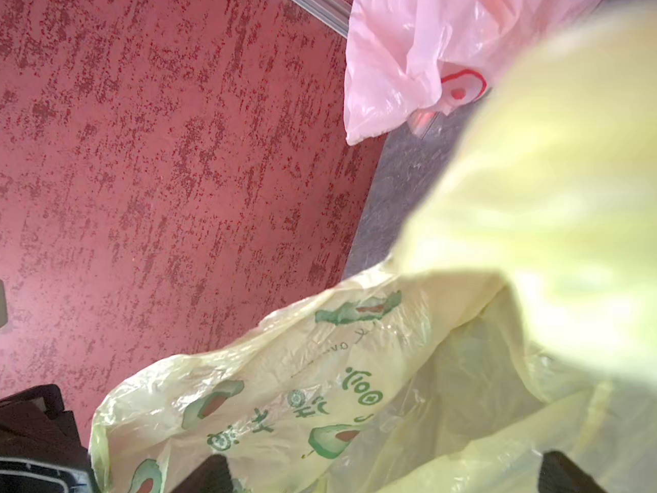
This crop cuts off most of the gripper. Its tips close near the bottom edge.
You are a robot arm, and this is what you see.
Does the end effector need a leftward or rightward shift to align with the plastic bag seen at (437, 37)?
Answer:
right
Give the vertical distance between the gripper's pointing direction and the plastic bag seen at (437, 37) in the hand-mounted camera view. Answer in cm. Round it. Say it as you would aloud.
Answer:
thirteen centimetres up
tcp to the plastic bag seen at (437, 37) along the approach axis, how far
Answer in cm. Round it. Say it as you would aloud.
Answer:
twenty-six centimetres
